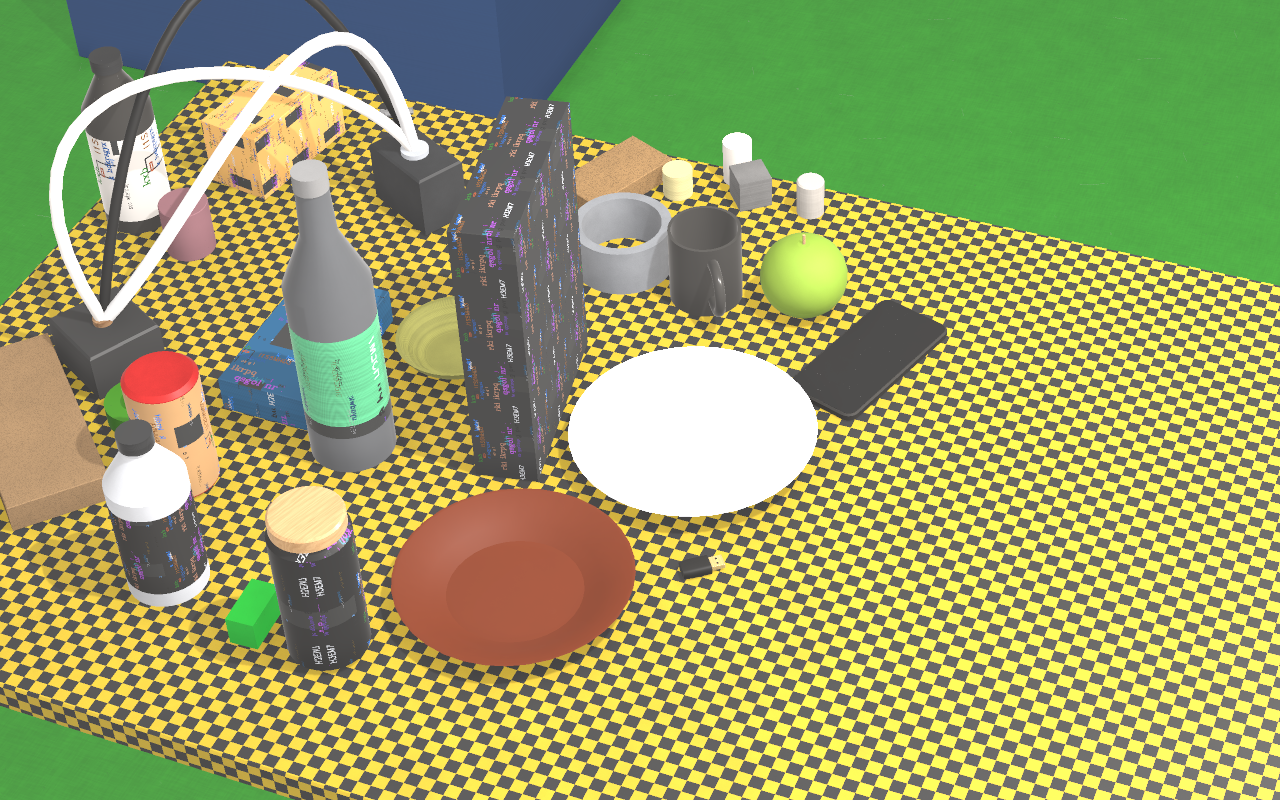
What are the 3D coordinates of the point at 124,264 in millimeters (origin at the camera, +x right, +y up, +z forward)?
(-500, 132, 2375)

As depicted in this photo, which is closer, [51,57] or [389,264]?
[389,264]

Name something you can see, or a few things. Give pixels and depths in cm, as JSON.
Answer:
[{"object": "mug", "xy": [705, 260], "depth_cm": 223.5}]

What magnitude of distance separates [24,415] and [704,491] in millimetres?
611

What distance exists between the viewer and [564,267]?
212.9 centimetres

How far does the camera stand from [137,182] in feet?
7.778

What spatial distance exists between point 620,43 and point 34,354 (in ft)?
6.427

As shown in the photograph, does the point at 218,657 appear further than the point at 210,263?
No

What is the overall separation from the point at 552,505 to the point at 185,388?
0.324 metres

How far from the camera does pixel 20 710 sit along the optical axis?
1.990 meters

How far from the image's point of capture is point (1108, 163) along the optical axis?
3746 mm

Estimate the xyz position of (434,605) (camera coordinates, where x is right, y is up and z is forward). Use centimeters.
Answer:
(-16.9, -16.9, 201.0)

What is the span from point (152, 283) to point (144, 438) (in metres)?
0.441

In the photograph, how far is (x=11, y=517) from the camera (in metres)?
2.097

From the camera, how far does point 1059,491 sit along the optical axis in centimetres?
208.9

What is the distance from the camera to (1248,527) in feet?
6.718

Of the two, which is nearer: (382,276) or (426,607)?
(426,607)

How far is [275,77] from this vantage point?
2204 millimetres
